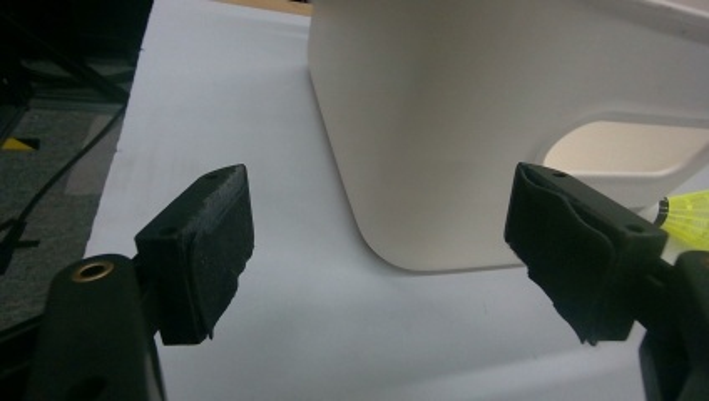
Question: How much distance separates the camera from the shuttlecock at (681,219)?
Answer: 26.1 cm.

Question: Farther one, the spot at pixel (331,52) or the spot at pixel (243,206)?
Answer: The spot at pixel (331,52).

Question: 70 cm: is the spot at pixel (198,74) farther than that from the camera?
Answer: No.

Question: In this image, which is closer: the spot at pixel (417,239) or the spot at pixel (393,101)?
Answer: The spot at pixel (393,101).

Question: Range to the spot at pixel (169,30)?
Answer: 32.1 cm.

